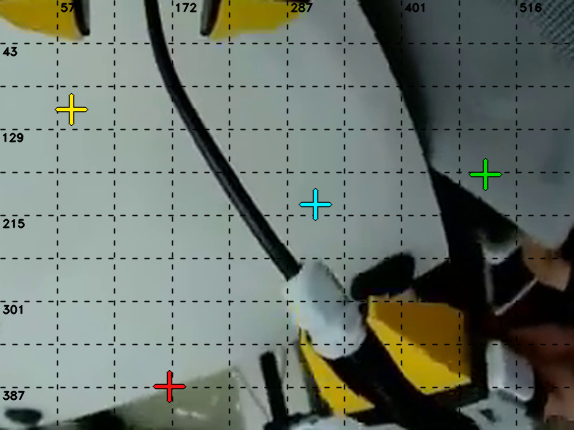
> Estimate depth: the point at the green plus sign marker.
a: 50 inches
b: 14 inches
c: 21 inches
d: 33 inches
b
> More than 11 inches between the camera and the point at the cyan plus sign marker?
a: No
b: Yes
b
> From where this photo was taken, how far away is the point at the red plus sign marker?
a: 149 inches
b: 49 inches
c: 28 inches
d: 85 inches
c
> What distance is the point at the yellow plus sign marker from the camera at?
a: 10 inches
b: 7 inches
a
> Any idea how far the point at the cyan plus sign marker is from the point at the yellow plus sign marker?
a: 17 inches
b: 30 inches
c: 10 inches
c
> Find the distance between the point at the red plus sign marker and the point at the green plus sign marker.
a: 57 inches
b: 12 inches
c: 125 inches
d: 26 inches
d
